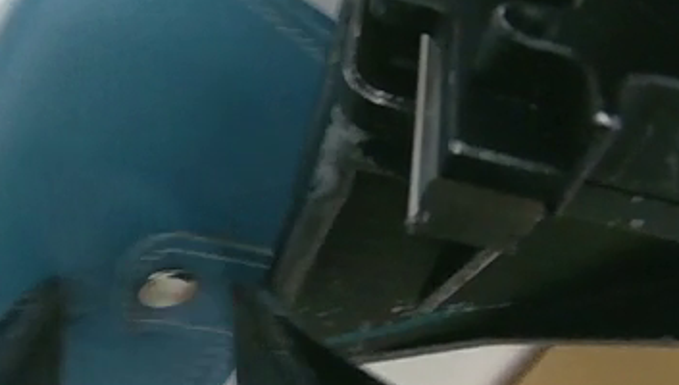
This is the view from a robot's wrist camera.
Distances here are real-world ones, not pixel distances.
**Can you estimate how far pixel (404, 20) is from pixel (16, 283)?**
Approximately 0.098 m.

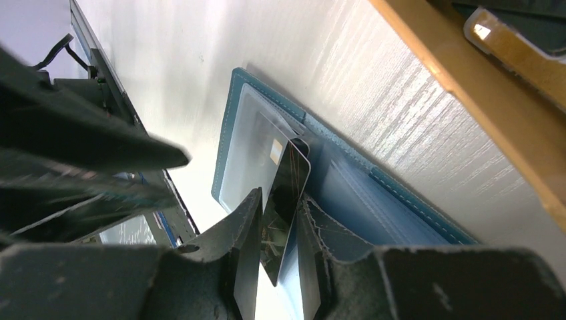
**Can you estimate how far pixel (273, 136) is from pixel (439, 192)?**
Approximately 0.077 m.

